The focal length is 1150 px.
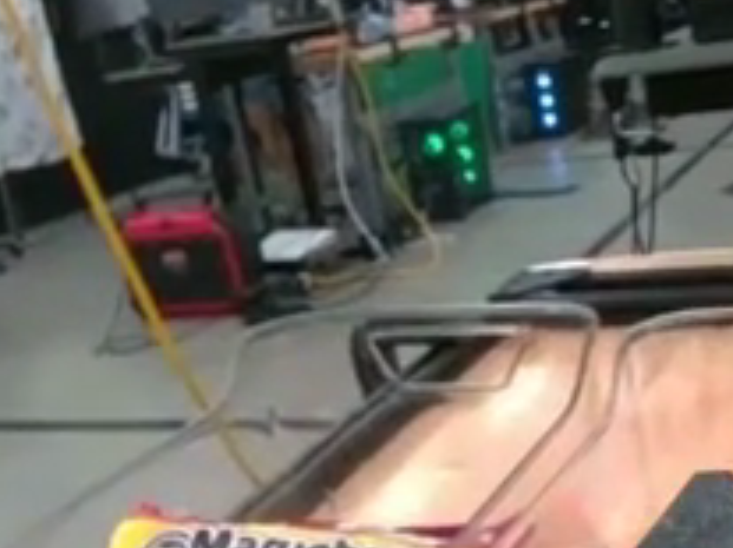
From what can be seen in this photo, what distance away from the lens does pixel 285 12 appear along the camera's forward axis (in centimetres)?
469.9

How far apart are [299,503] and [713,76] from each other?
762 mm

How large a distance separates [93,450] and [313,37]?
72.38 inches

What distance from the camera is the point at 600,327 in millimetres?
779

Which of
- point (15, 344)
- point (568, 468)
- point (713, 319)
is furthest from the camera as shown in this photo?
point (15, 344)

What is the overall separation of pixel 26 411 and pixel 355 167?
1689mm

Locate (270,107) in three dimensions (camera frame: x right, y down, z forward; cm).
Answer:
(-34.2, -64.8, 477.0)

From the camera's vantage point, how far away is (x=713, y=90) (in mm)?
1168

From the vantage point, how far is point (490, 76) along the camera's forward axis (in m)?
5.017

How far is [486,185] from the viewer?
16.538 feet

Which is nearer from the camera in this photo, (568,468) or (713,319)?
(568,468)

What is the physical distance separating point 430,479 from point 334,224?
4.237 metres

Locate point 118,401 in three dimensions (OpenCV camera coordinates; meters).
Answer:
(-0.725, 0.396, 3.761)

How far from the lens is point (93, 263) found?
5.636 metres

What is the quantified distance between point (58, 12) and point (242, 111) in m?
0.760

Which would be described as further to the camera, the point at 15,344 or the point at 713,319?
the point at 15,344

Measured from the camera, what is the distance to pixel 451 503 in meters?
0.566

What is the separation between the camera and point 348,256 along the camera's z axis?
4835 millimetres

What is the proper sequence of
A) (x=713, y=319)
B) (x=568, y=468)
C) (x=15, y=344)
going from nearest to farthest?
1. (x=568, y=468)
2. (x=713, y=319)
3. (x=15, y=344)

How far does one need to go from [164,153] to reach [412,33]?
1119mm

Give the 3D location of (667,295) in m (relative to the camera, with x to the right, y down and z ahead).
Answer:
(0.211, 0.014, 0.788)

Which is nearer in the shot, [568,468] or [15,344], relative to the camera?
[568,468]

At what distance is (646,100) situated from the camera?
1.193 m
